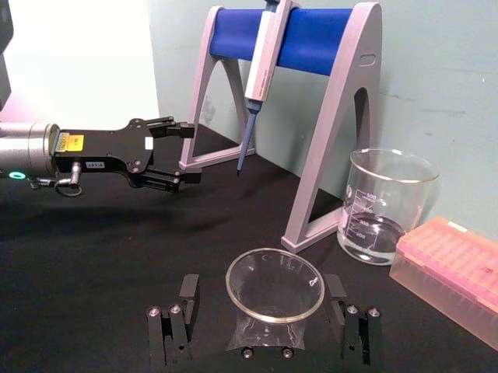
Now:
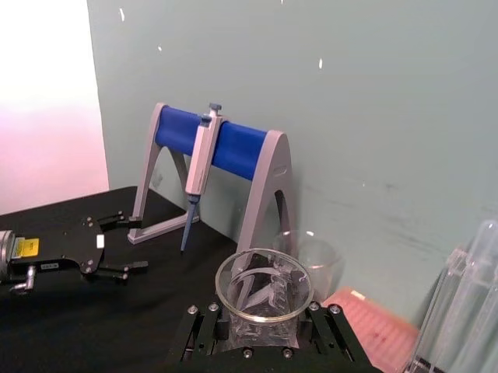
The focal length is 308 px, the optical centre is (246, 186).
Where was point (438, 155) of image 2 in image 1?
out of view
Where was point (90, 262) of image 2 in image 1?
[138, 162]
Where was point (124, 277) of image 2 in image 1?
[175, 181]
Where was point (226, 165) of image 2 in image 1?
[294, 63]
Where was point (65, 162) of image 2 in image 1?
[118, 100]
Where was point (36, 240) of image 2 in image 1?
[81, 136]
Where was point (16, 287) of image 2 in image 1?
[61, 181]
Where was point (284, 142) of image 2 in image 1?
[377, 16]
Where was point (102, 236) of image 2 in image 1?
[151, 138]
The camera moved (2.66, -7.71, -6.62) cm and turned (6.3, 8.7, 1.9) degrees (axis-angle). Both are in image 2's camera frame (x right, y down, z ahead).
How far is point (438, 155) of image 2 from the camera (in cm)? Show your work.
In image 1: out of view, so can't triangulate
Depth ≈ 34.3 cm
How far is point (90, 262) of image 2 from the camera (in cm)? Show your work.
In image 1: (138, 162)
Lens distortion: small
Corrected for the turn = (138, 162) rotated by (-6.3, -8.7, -1.9) degrees = (82, 200)
Parallax in y = 200 - 262 = -62 px
Pixels from centre = 200 - 186 = 14 px
Depth = (focal length * move down - pixels from centre * move ahead) / parallax = (308 * (-7.71) - 14 * (-6.62)) / (-62) = (-2374.68 - (-92.68)) / (-62) = -2282 / (-62) = 36.8 cm
